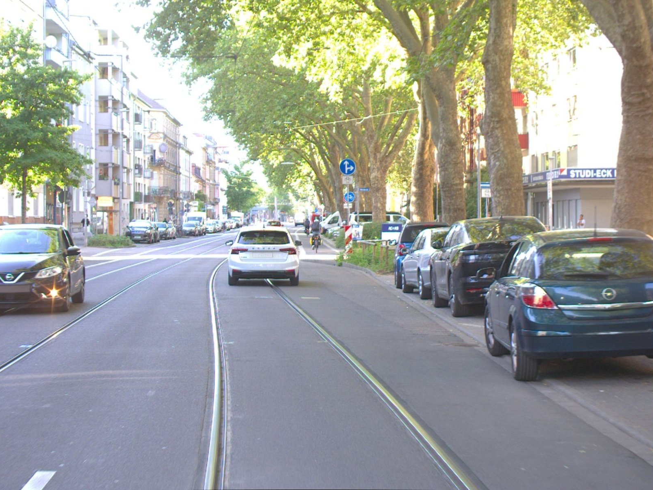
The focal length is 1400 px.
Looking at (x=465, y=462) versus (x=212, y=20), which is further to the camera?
(x=212, y=20)

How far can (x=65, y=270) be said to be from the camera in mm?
23738

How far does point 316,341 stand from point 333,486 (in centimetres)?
995

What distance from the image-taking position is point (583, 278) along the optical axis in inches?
518

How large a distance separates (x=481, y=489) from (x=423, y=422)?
8.89 ft

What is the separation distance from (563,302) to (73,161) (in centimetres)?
4799

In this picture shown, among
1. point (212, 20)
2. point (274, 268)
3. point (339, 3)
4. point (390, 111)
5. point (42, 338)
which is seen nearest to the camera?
point (42, 338)

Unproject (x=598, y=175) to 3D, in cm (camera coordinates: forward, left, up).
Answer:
(7433, -1443, 364)

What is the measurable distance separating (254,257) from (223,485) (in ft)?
80.6

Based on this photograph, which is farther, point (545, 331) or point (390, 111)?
point (390, 111)

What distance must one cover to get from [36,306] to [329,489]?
1610 cm

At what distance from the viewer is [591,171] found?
7431cm

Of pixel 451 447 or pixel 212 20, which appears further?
pixel 212 20

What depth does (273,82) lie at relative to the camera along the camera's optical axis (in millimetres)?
77086

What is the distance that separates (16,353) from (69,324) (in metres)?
4.68

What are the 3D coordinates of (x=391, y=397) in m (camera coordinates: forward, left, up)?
(12.59, -0.59, -1.36)

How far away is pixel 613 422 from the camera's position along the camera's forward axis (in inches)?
436

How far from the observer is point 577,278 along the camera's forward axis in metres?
13.2

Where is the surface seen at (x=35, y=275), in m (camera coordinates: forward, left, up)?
(23.58, 4.92, -0.51)

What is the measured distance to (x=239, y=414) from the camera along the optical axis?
37.4 ft

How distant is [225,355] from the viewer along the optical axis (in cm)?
1633

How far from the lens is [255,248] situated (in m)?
32.8

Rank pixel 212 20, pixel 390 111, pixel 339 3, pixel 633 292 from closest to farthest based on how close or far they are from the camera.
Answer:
pixel 633 292, pixel 212 20, pixel 339 3, pixel 390 111
